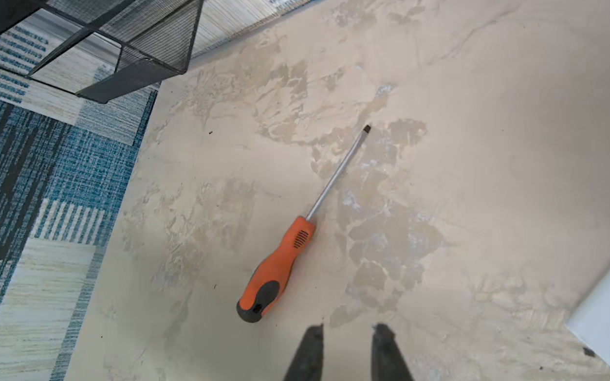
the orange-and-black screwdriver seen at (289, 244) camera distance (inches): 12.1
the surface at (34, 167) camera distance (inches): 27.3
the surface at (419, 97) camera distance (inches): 10.5
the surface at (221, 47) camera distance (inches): 22.6
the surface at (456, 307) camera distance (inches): 8.3
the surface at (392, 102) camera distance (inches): 11.2
